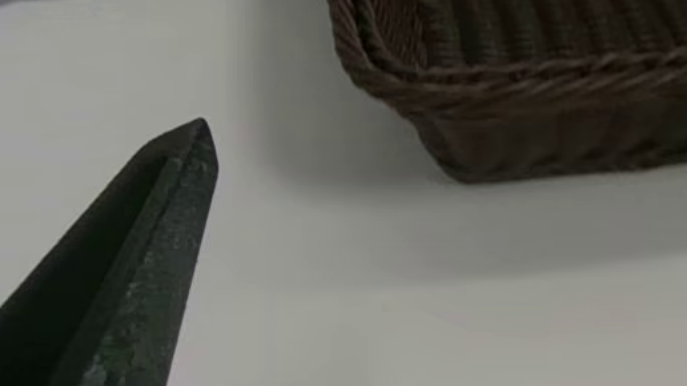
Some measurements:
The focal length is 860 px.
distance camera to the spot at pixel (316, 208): 39.4 cm.
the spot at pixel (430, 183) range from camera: 39.3 cm.
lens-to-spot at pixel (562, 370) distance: 32.9 cm.
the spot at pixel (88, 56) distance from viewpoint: 47.9 cm.
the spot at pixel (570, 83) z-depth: 28.8 cm.
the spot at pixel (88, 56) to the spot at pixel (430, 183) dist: 20.7 cm.
